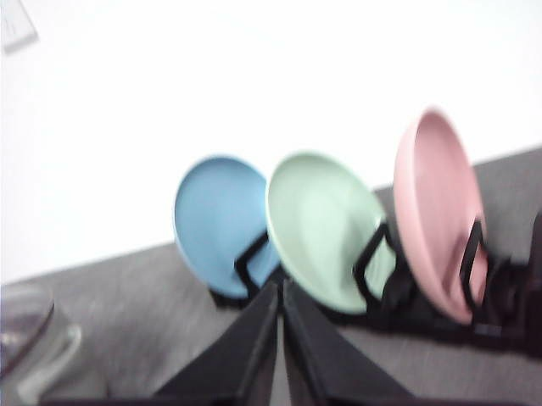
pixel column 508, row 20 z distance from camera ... 61 cm.
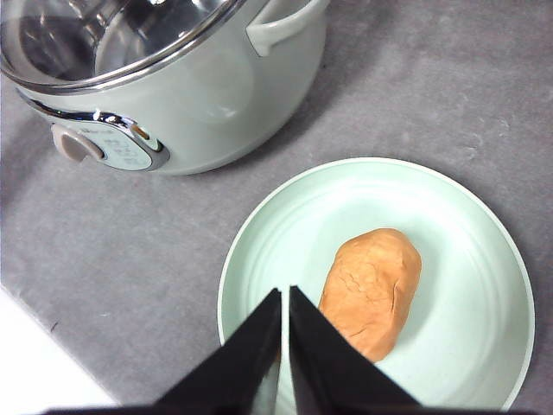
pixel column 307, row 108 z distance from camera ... 35 cm.
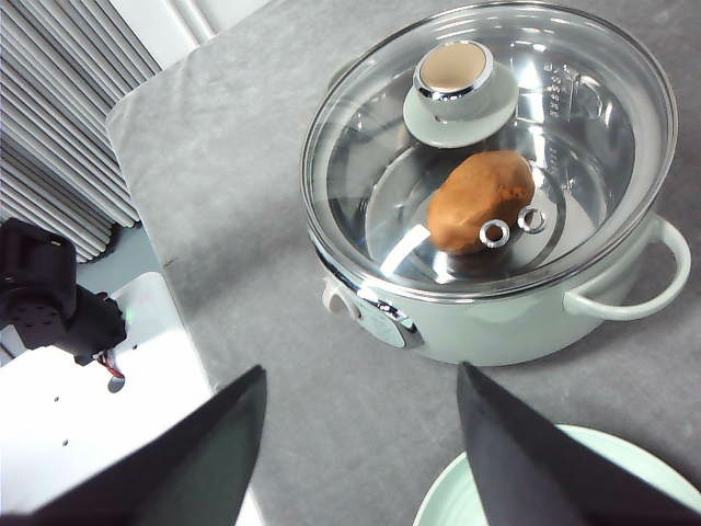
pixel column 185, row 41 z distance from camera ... 136 cm.
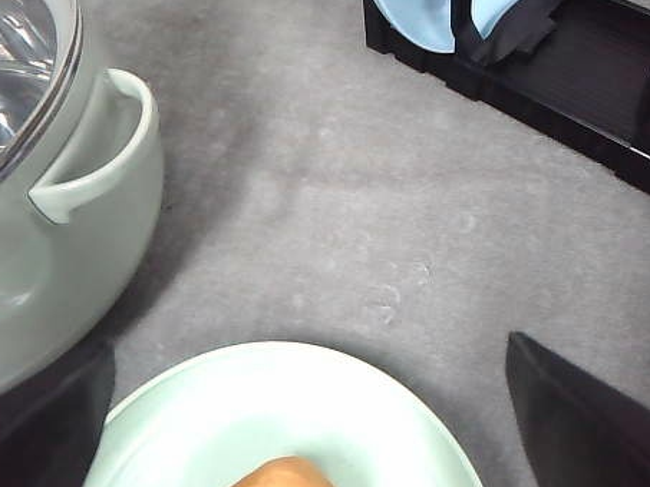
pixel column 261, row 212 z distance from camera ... 39 cm.
